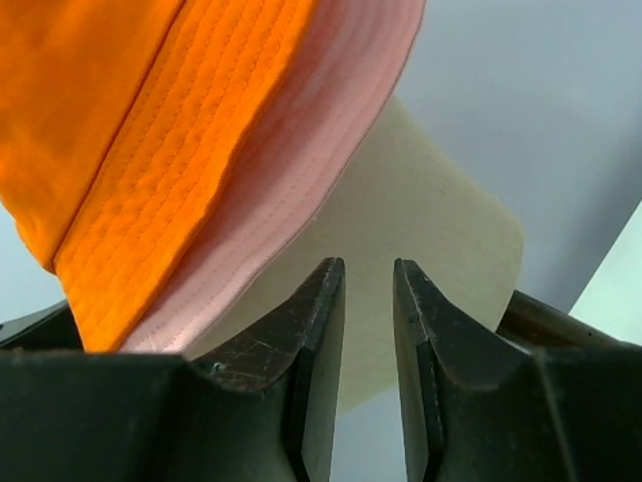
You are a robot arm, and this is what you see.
If I tell a helper to swap the orange hat at pixel x=115, y=60 with the pink brim at pixel x=347, y=69, in which direction would they carry the pink brim at pixel x=347, y=69 across the image, right or left?
[A] left
[B] right

[A] left

If this image were shown on a transparent display and viewed from its back, is the pink brim at pixel x=347, y=69 to the right or left of the orange hat at pixel x=115, y=60?
[A] left
[B] right

[A] left

